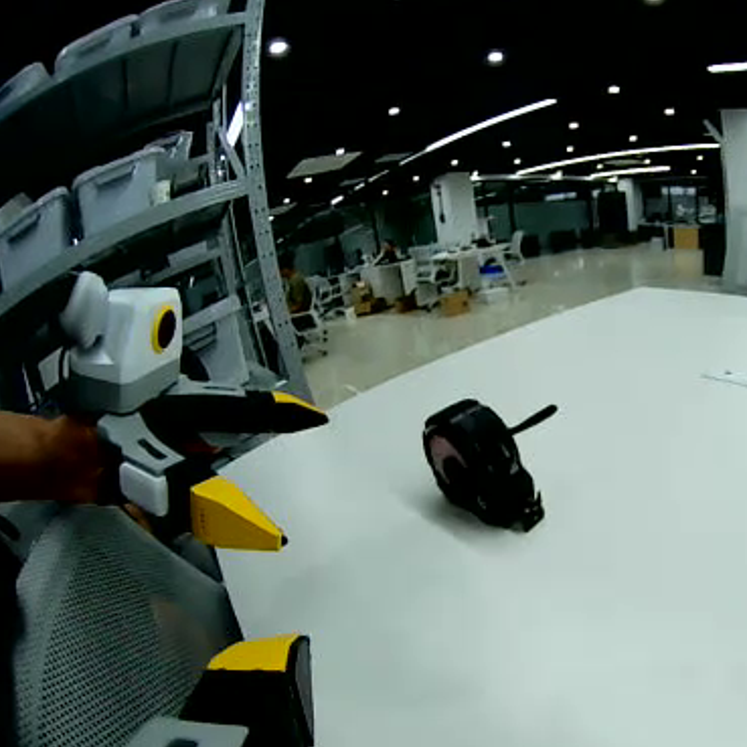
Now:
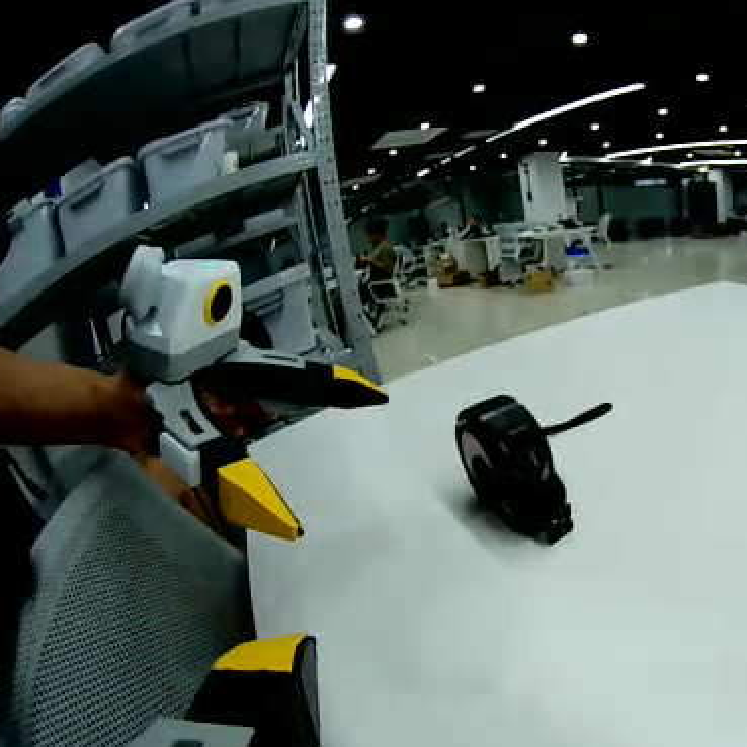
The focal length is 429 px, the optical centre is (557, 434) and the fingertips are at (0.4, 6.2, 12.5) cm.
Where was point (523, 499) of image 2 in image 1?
[495, 493]
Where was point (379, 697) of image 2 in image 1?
[370, 708]
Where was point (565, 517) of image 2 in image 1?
[537, 505]
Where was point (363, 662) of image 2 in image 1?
[353, 674]
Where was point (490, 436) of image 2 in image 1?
[462, 436]
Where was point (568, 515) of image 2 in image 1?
[539, 503]
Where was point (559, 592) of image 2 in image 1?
[538, 589]
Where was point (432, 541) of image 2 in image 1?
[408, 544]
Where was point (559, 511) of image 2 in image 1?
[530, 500]
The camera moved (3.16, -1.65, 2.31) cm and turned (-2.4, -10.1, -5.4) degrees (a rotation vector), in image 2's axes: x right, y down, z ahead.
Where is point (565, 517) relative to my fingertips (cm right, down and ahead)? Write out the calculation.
Match in image 1: (537, 505)
Lens distortion: small
Without the rotation = (537, 505) rotated by (2.4, 10.1, 5.4) degrees = (607, 488)
Shift in x = 607 - 565 = 42 px
Pixels from centre = 607 - 557 = 50 px
Depth = (focal length × move right - pixels from centre × move ahead) / shift = (429 × 3.16 - 50 × 2.31) / 42 = (1355.64 - 115.5) / 42 = 1240.14 / 42 = 29.5 cm
Right of the camera = (x - centre x) × depth / focal length = (565 - 557) × 29.5 / 429 = 0.6 cm
Down from the camera = (y - centre y) × depth / focal length = (517 - 434) × 29.5 / 429 = 5.7 cm
From the fingertips = (right, down, depth) - fingertips = (0.6, 5.7, 29.5) - (0.4, 6.2, 12.5) = (0.2, -0.5, 17.0) cm
Between the fingers? no
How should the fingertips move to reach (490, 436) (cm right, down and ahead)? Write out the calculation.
Match in image 1: (462, 436)
Lens distortion: small
Without the rotation = (462, 436) rotated by (2.4, 10.1, 5.4) degrees = (540, 413)
Shift in x = 540 - 490 = 50 px
Pixels from centre = 540 - 557 = -17 px
Depth = (focal length × move right - pixels from centre × move ahead) / shift = (429 × 3.16 - (-17) × 2.31) / 50 = (1355.64 - (-39.27)) / 50 = 1394.91 / 50 = 27.9 cm
Right of the camera = (x - centre x) × depth / focal length = (490 - 557) × 27.9 / 429 = -4.4 cm
Down from the camera = (y - centre y) × depth / focal length = (436 - 434) × 27.9 / 429 = 0.1 cm
From the fingertips = (right, down, depth) - fingertips = (-4.4, 0.1, 27.9) - (0.4, 6.2, 12.5) = (-4.8, -6.1, 15.4) cm
Between the fingers? no
